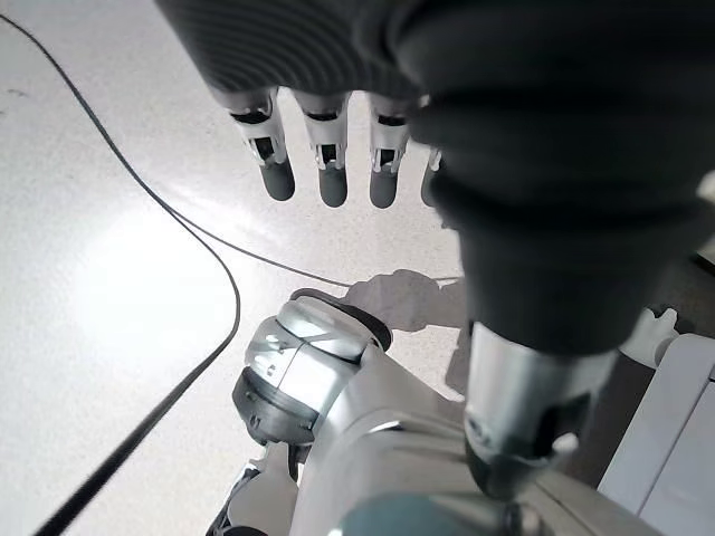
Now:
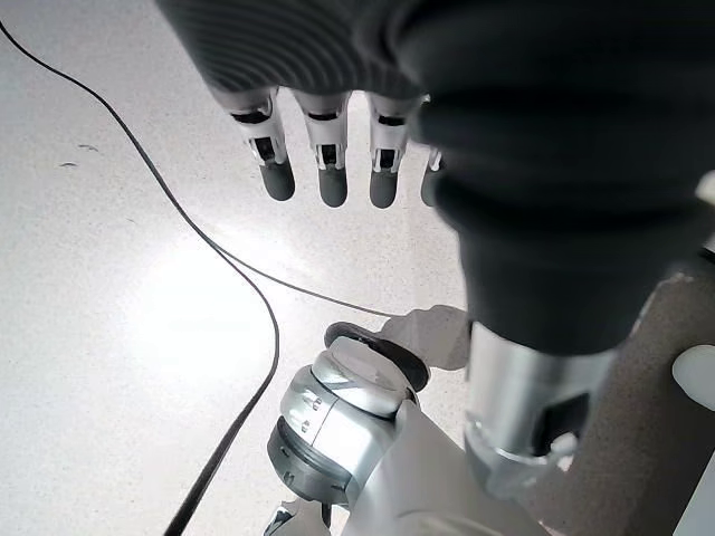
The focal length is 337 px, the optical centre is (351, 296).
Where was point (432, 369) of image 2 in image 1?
[395, 331]
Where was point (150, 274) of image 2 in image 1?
[95, 236]
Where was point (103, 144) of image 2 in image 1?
[35, 89]
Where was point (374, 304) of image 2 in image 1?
[338, 270]
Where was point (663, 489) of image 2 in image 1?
[596, 436]
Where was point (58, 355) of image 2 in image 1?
out of view
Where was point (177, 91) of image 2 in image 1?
[120, 32]
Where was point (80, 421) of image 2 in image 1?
[24, 395]
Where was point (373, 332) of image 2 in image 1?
[337, 297]
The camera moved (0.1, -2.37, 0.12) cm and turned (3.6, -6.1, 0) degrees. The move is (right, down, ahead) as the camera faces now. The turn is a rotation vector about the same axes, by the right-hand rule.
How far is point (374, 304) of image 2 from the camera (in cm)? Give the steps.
Match in image 1: (338, 270)
Lens distortion: small
Without the rotation = (338, 270) rotated by (-3.6, 6.1, 0) degrees = (374, 291)
Parallax in y = 291 - 304 = -13 px
Pixels from centre = 291 - 296 = -5 px
Depth = (focal length * move down - pixels from centre * move ahead) / parallax = (337 * (-2.37) - (-5) * 0.12) / (-13) = (-798.69 - (-0.6)) / (-13) = -798.09 / (-13) = 61.4 cm
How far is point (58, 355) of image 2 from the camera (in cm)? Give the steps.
Match in image 1: out of view, so can't triangulate
Depth ≈ 66.5 cm
